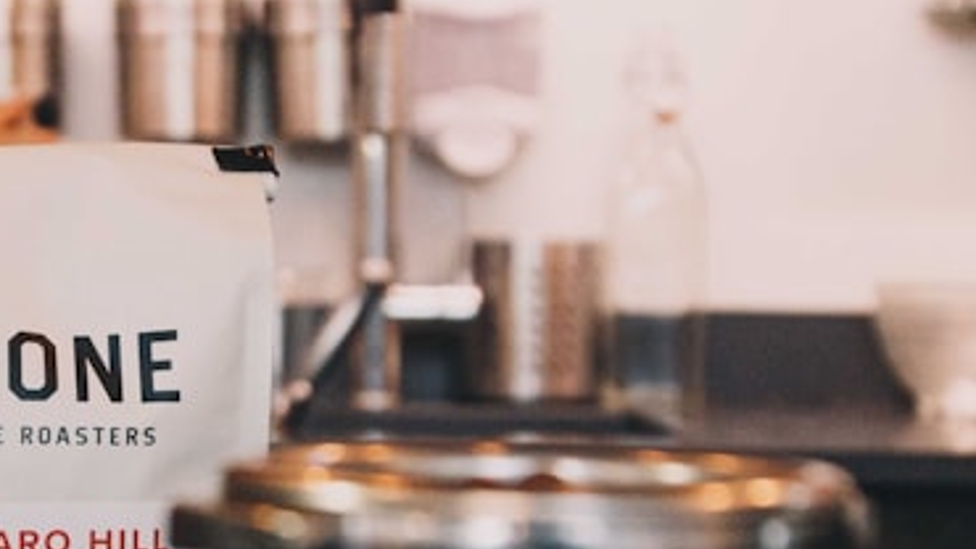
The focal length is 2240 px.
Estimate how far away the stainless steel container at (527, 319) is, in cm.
248.4
